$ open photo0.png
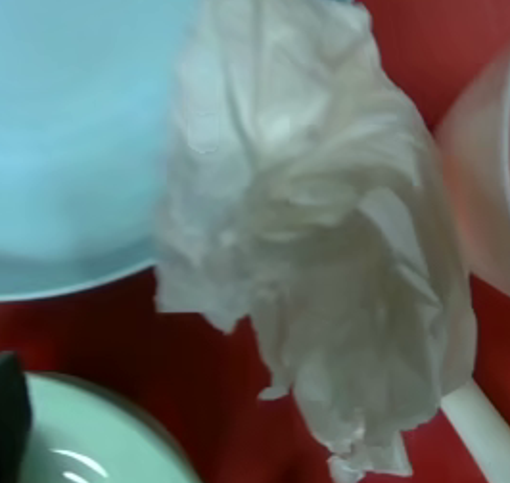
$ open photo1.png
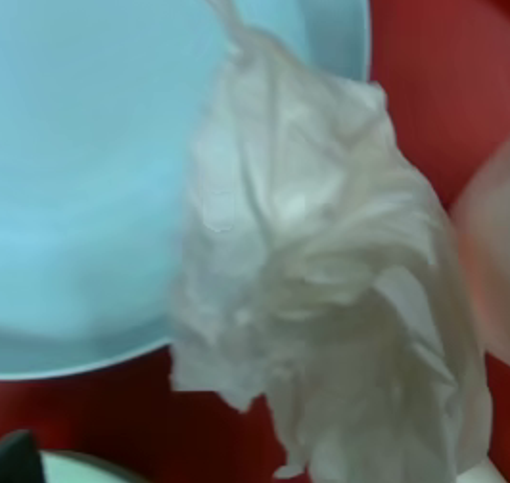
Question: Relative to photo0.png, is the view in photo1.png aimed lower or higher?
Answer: higher

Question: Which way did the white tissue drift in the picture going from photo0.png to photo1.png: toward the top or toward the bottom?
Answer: toward the bottom

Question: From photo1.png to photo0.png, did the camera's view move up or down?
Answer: down

